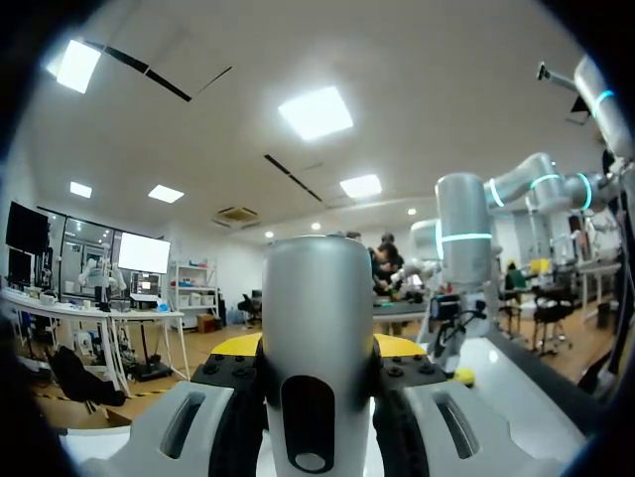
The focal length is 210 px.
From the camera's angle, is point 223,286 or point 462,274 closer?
point 462,274

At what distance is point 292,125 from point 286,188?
4.837 ft

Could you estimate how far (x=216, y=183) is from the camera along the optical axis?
9.794ft

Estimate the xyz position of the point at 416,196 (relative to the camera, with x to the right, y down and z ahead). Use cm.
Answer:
(186.4, -97.7, 381.3)

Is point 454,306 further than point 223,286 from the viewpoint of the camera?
No

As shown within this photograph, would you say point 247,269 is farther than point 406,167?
Yes

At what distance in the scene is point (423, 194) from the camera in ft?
12.212

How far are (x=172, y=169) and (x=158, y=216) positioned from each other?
2192mm

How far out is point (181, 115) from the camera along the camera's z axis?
1.507m

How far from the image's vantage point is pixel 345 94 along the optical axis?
1.621 m

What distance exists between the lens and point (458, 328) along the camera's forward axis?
27.1 centimetres

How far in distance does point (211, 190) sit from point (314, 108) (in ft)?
7.747

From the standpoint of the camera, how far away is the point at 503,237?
11.426 ft

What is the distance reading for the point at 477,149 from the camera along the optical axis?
2180 millimetres

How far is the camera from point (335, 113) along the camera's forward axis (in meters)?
1.753

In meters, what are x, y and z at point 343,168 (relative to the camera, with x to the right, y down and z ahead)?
(0.314, -1.131, 2.940)

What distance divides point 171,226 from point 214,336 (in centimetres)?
269.1

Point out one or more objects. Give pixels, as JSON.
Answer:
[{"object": "probe", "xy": [317, 328]}]
